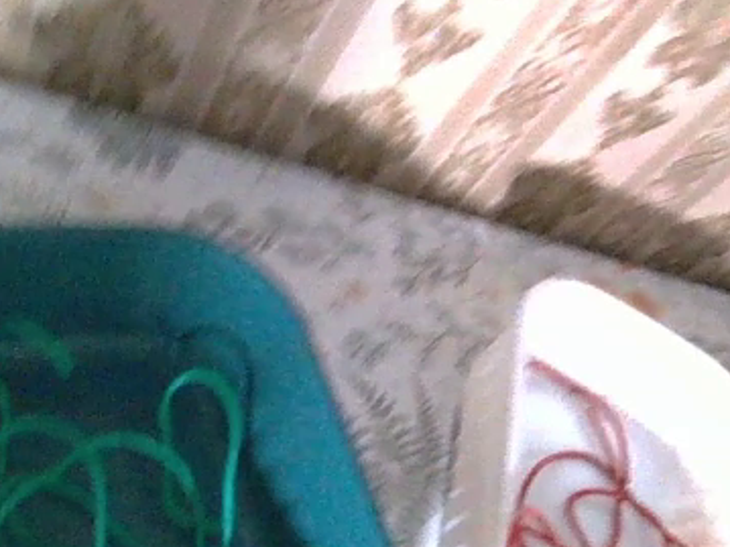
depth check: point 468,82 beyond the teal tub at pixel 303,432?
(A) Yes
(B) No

A

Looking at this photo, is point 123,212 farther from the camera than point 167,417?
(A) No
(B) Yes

B

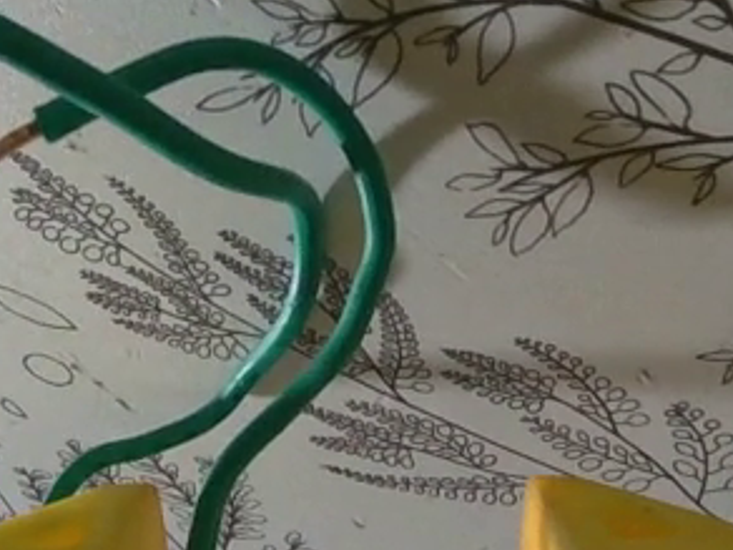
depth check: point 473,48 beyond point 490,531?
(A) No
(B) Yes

A

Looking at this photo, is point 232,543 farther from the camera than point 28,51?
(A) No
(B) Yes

B

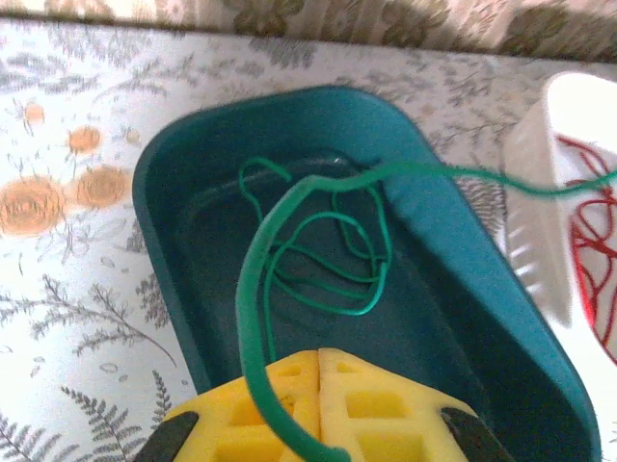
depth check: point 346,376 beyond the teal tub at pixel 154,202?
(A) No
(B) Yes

A

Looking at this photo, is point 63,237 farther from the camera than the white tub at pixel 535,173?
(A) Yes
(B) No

B

